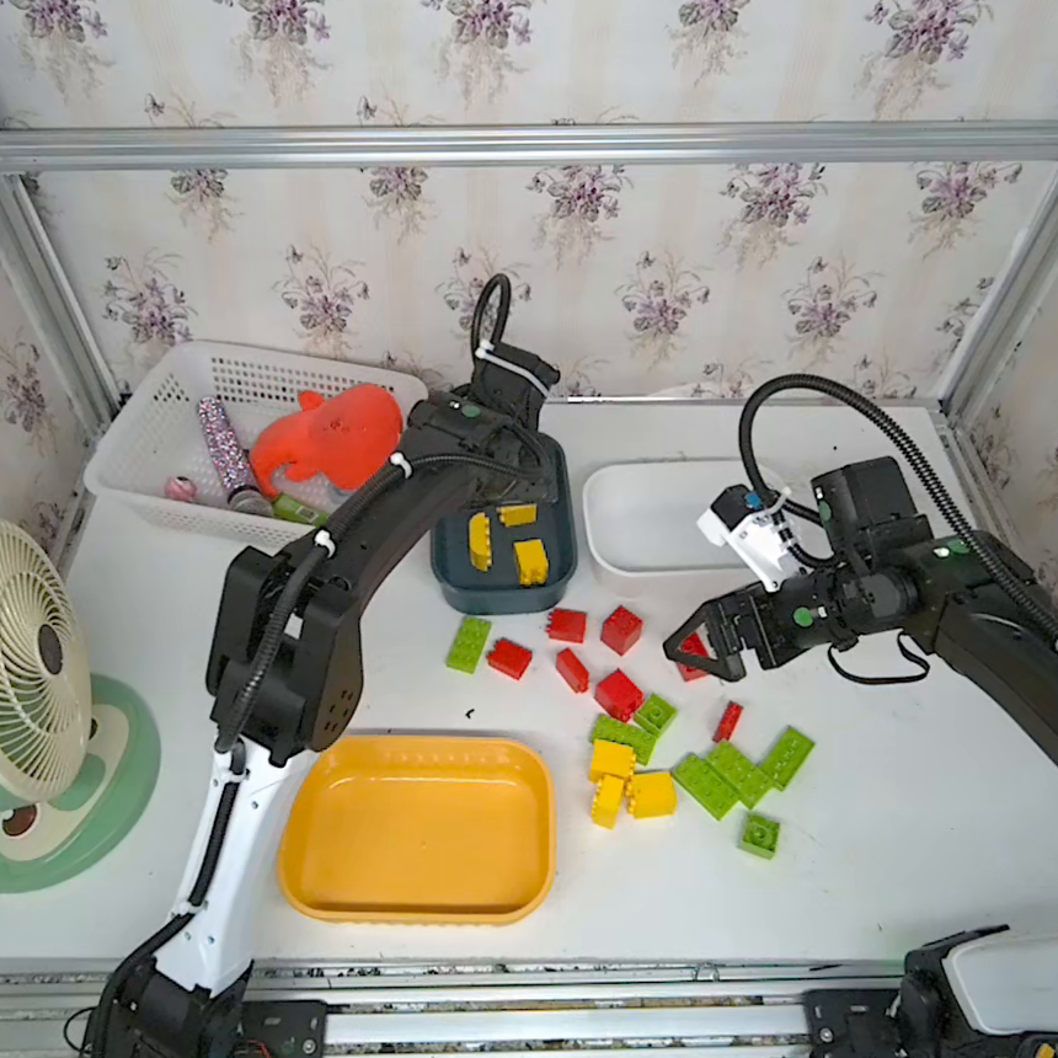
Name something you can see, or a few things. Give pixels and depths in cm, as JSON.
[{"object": "red lego brick", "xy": [621, 629], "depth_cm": 97.7}, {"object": "red lego brick", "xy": [618, 695], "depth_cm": 93.8}, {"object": "red flat lego brick", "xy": [567, 666], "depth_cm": 96.2}, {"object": "green lego plate", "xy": [465, 653], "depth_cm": 99.5}, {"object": "green lego plate", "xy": [732, 764], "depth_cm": 89.4}, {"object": "small green lego brick", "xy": [760, 834], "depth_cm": 85.4}]
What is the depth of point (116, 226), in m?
1.104
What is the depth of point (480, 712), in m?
0.944
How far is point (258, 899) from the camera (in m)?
0.614
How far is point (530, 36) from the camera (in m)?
0.954
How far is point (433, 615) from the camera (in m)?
1.020
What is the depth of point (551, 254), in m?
1.145
